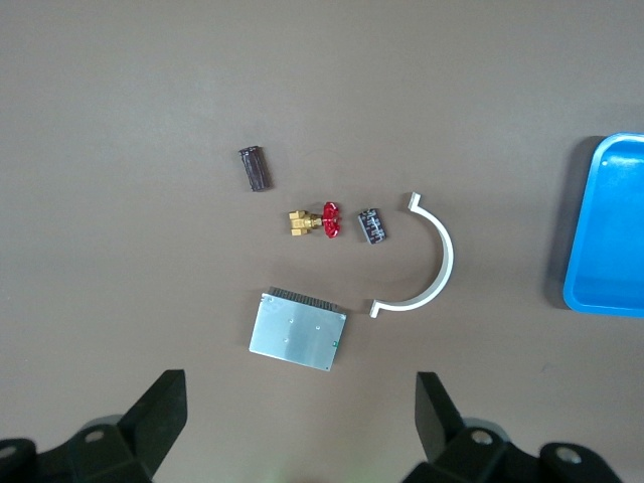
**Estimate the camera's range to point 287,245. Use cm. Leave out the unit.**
60.4

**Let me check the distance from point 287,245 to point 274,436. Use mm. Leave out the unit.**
338

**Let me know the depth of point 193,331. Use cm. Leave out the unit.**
63.6

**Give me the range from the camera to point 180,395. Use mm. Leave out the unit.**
148

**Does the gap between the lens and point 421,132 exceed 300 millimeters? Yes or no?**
Yes.

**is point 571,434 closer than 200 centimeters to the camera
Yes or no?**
Yes.

